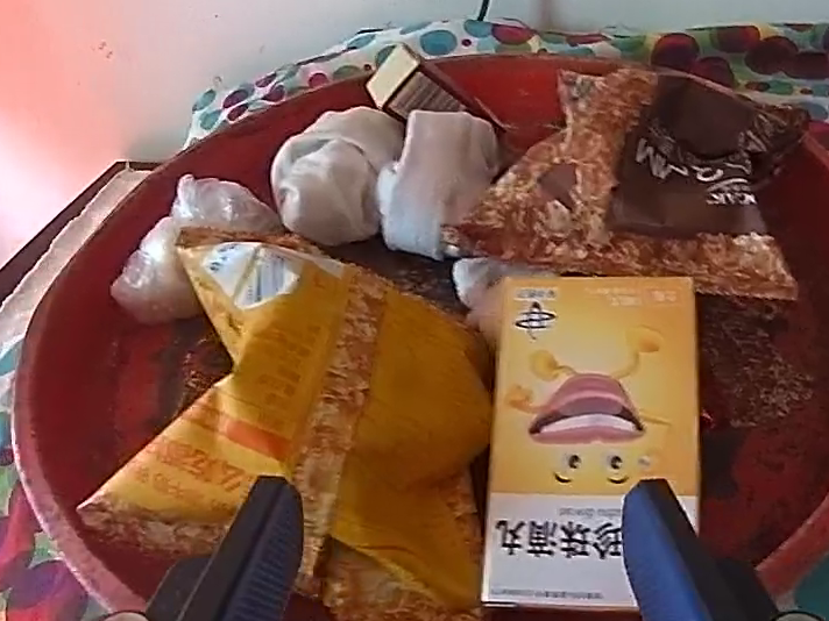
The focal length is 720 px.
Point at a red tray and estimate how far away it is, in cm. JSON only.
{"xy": [99, 379], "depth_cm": 25.8}
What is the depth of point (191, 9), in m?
0.584
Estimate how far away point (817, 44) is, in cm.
37.4
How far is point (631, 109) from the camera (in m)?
0.231
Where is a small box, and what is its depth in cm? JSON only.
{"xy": [597, 358], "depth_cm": 17.4}
